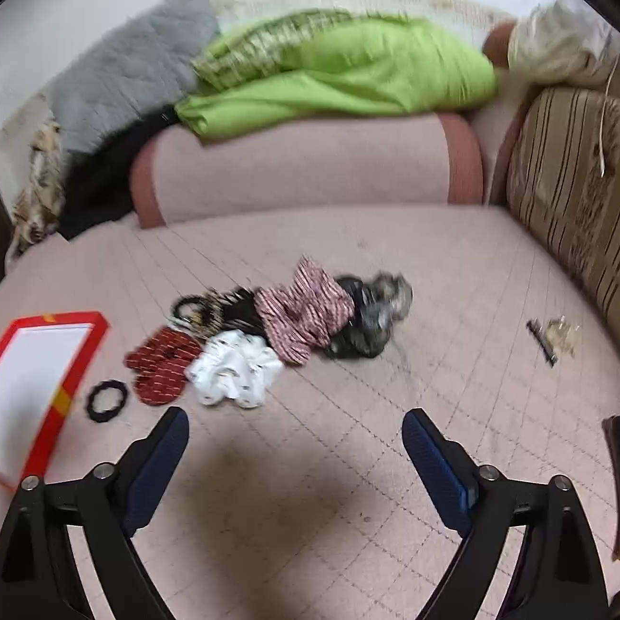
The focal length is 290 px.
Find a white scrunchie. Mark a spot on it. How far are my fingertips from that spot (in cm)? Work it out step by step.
Where the fingertips would meet: pixel (297, 410), depth ≈ 12.9 cm
White scrunchie: pixel (235, 369), depth ≈ 23.5 cm
Forward = object depth - fingertip depth = 23.5 - 12.9 = 10.6 cm
Right of the fingertips ≈ -4.9 cm
Down from the fingertips ≈ -0.4 cm
Distance = √(forward² + right² + down²) = √(10.6² + (-4.9)² + (-0.4)²) = 11.7 cm
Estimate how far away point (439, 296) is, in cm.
32.0
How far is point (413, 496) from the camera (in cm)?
18.2
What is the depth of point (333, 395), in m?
0.257
